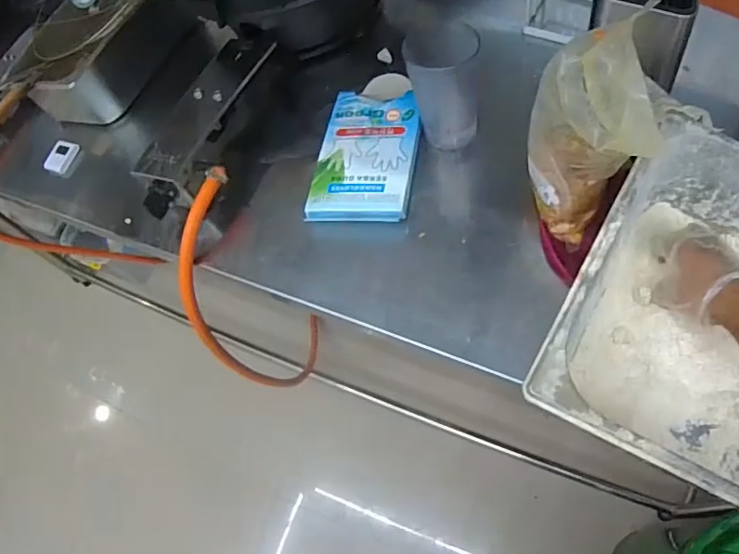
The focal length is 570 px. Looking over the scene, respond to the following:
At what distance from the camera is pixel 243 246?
72.3 cm

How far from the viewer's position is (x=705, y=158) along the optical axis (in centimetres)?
48.0

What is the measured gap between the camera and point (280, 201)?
0.744 metres

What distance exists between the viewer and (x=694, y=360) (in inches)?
19.40

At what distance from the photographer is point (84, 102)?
0.789 m

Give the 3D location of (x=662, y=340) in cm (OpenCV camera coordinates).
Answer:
(28.9, 5.7, 51.0)

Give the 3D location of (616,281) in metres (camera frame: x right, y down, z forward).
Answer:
(0.253, -0.001, 0.551)

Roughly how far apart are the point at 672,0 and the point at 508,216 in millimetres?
357

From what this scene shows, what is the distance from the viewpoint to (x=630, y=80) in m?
0.386

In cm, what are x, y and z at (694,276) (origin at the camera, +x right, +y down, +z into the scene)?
(28.9, -0.9, 45.4)

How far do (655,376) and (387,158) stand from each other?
38.5cm

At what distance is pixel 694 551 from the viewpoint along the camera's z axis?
0.551m

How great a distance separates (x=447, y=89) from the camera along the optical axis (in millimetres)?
620

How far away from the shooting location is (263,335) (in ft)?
4.697
